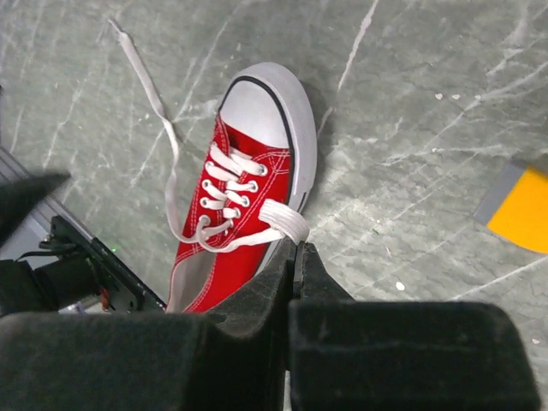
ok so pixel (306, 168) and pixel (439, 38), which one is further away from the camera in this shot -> pixel (306, 168)
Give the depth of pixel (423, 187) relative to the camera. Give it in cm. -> 25.5 cm
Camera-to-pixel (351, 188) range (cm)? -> 29.0 cm
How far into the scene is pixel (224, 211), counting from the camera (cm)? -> 31.9 cm
